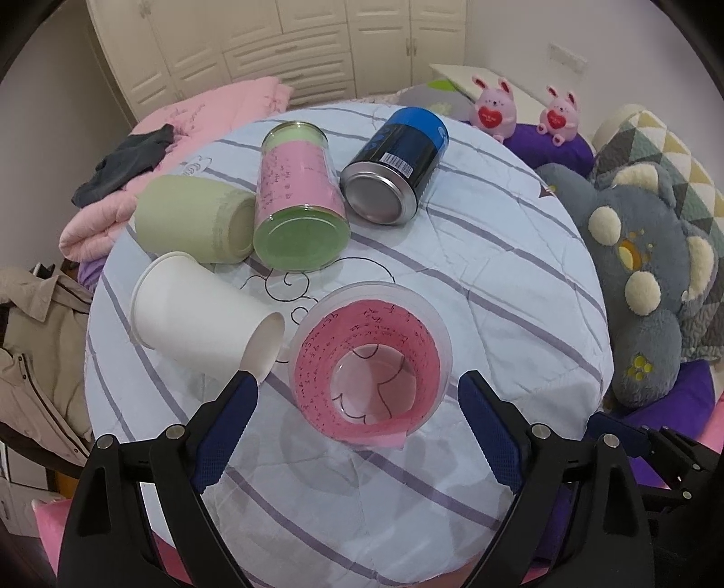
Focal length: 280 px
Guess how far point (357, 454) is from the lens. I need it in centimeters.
roughly 14.1cm
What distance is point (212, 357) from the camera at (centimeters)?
roughly 13.0cm
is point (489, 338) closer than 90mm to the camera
no
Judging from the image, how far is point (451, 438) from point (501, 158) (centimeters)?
roughly 28.6cm
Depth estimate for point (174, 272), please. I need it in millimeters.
roughly 141mm
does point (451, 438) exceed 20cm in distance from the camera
no
